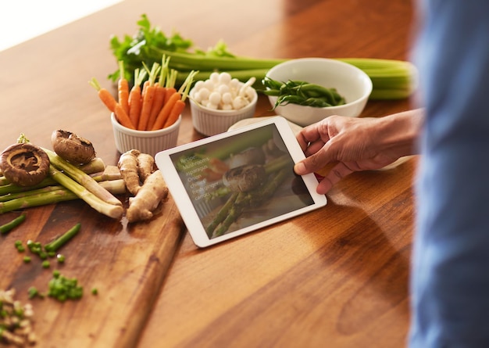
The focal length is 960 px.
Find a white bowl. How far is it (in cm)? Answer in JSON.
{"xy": [326, 79], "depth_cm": 156.1}
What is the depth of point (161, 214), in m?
1.310
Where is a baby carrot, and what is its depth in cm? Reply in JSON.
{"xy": [148, 98], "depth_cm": 142.2}
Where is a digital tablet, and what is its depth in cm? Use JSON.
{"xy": [239, 181], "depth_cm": 132.4}
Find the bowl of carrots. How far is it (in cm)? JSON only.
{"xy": [146, 108], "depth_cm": 141.7}
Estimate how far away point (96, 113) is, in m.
1.508
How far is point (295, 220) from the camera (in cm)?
131.4
